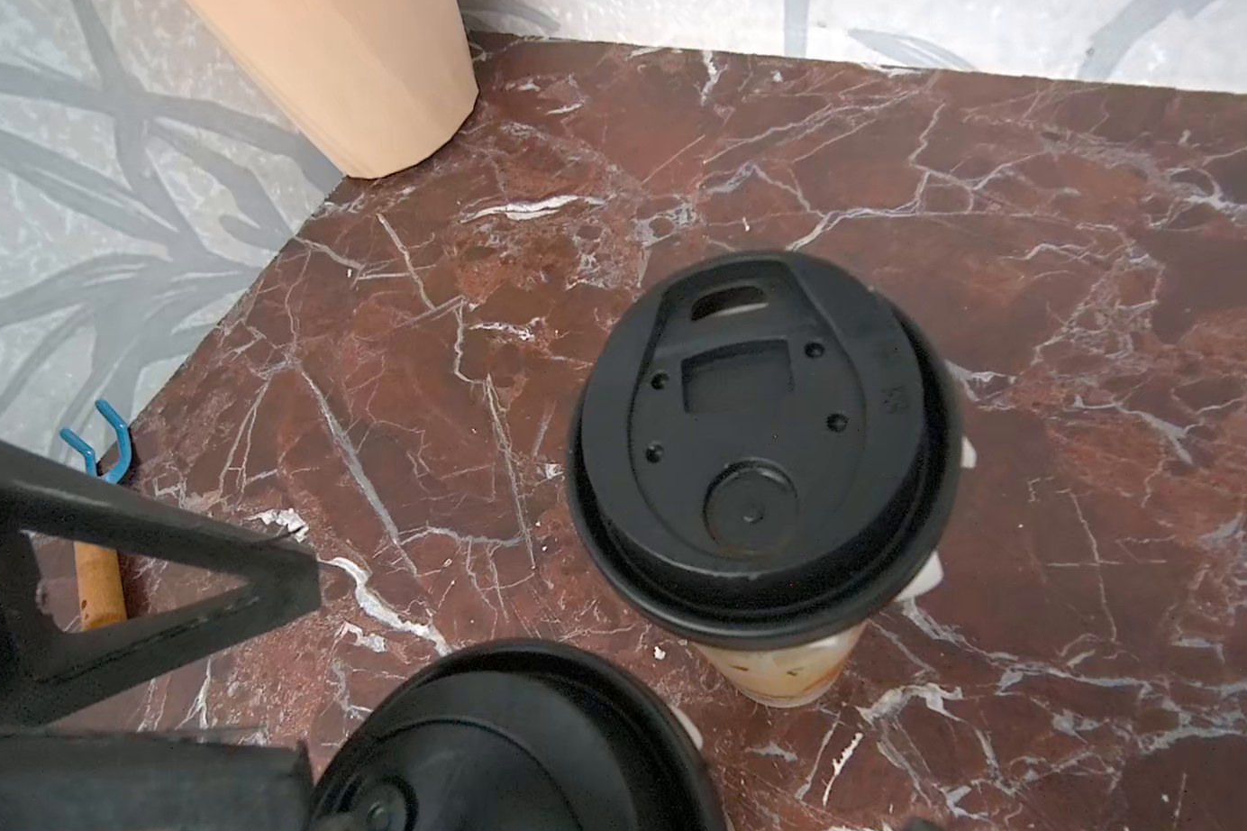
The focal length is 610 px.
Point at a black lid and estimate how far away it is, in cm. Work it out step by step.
Position in the image: (764, 435)
Endpoints: (677, 631), (854, 278)
Size in the image = √((854 - 677)² + (631 - 278)²) = 395 px
Actual size ≈ 7.9 cm
Depth = focal length × actual size / size in the image = 610 × 7.9 / 395 = 12.2 cm
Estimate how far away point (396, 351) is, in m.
0.450
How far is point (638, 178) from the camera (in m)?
0.456
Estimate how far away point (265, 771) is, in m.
0.097
